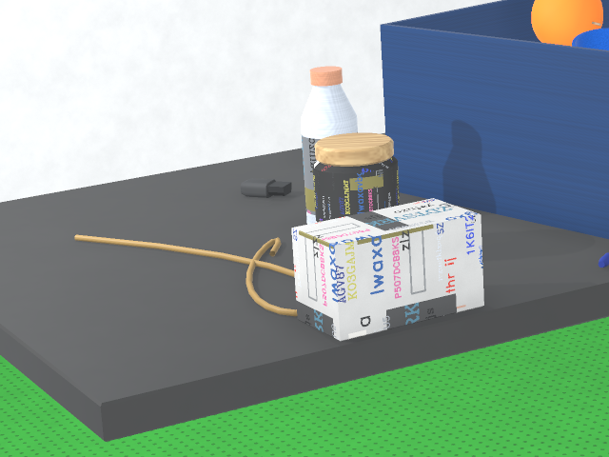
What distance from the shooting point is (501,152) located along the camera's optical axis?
1677 mm

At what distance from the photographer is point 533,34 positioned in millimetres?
1907

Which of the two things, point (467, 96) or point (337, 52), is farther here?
point (337, 52)

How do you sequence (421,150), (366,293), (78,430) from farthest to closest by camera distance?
(78,430)
(421,150)
(366,293)

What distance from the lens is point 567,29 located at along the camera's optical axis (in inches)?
71.15

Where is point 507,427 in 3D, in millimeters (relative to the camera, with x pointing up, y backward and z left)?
(-347, -3105, -354)

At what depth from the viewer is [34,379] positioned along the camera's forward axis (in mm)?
1405

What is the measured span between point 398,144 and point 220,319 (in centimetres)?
41.2

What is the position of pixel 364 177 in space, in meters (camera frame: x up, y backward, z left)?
(0.044, -1.536, -0.052)

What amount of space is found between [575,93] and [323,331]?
14.17 inches

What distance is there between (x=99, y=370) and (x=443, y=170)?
1.714 ft

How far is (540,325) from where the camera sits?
1448 millimetres

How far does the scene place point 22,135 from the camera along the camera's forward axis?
4.139 m

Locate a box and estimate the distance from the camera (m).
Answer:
(387,268), 1.380 m

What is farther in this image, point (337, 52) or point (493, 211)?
point (337, 52)

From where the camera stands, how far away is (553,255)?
155.8 centimetres

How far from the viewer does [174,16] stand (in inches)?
167.87

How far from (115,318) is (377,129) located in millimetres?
3179
